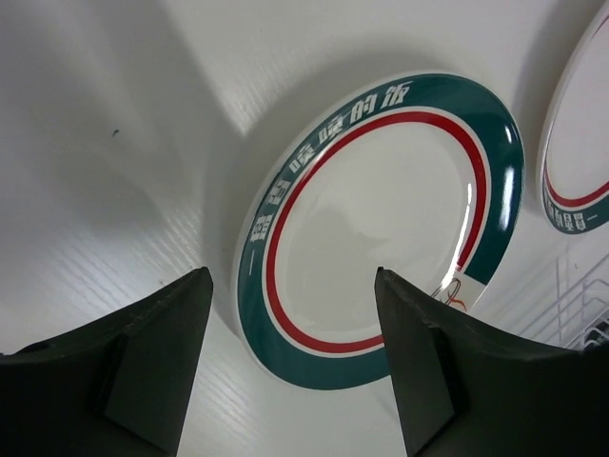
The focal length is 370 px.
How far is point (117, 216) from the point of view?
0.153 metres

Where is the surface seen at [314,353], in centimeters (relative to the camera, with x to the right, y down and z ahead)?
(0.4, 7.6, 22.7)

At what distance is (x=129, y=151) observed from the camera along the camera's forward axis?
145 millimetres

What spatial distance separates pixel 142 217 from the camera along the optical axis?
15.8 centimetres

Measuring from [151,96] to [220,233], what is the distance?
67 mm

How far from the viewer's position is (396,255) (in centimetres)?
24.0

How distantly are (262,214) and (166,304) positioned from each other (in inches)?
2.66

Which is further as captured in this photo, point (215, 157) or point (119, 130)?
point (215, 157)

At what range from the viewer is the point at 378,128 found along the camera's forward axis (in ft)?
0.616

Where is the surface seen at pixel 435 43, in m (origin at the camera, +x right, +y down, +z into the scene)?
(0.065, -0.094, 0.188)

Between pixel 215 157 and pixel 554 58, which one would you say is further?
pixel 554 58

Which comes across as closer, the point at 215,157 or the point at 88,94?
the point at 88,94

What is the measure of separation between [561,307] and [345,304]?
1.034 ft

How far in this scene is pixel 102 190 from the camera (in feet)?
0.480

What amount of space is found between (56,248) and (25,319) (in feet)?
0.114

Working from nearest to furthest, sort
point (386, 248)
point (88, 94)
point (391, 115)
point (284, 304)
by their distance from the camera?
point (88, 94) < point (391, 115) < point (284, 304) < point (386, 248)

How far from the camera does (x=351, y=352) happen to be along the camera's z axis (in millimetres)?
246

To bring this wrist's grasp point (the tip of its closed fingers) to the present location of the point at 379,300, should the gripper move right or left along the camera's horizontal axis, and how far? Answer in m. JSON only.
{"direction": "right", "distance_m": 0.033}

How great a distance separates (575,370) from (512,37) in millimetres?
226

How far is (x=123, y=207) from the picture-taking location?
0.152 m

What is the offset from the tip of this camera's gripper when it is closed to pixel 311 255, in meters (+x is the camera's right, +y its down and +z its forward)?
(0.009, -0.004, 0.059)

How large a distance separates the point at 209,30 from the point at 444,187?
16.1 centimetres

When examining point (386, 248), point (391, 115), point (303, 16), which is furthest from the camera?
point (386, 248)

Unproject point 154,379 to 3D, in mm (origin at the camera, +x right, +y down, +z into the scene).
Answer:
(-38, 38, 92)

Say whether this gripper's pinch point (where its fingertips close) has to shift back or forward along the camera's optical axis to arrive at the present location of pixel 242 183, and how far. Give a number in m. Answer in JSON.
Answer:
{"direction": "forward", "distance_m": 0.023}

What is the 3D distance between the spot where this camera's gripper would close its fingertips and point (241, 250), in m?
0.029

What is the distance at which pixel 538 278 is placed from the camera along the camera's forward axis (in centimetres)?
35.5
